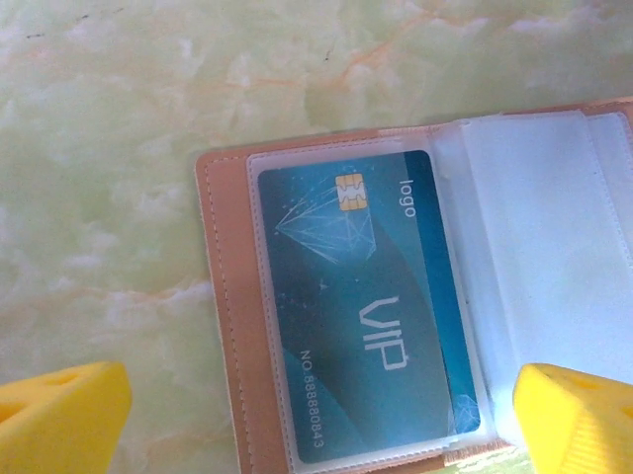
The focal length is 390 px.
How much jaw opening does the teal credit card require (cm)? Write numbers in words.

six centimetres

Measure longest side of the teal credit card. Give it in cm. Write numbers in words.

nine centimetres

